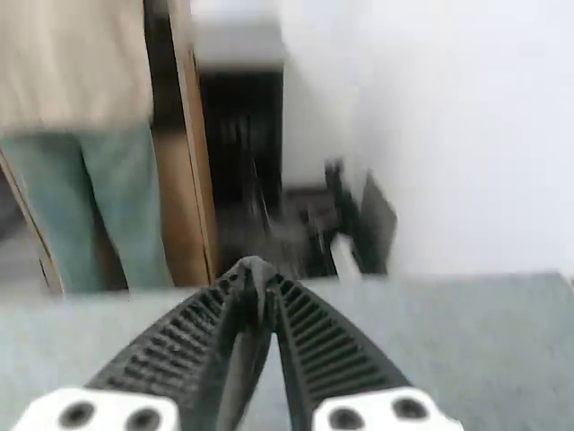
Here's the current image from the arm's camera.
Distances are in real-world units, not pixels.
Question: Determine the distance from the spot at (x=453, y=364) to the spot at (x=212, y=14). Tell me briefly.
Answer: About 1.32 m apart.

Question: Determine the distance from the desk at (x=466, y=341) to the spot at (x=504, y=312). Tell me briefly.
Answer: About 0.07 m apart.

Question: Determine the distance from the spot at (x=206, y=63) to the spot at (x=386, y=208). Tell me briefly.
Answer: About 0.74 m apart.

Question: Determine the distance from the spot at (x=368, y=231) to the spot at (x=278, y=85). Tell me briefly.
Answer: About 0.61 m apart.

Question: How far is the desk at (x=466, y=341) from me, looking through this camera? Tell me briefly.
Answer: It's about 0.47 m away.

